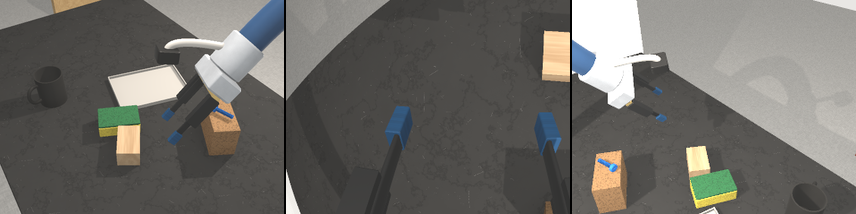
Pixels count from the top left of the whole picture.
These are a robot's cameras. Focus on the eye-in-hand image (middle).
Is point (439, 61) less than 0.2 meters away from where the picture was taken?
No.

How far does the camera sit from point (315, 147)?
That's 0.492 meters.

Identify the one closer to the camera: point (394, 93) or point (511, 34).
The closer one is point (511, 34).

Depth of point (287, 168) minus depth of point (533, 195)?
Depth difference is 0.317 meters.

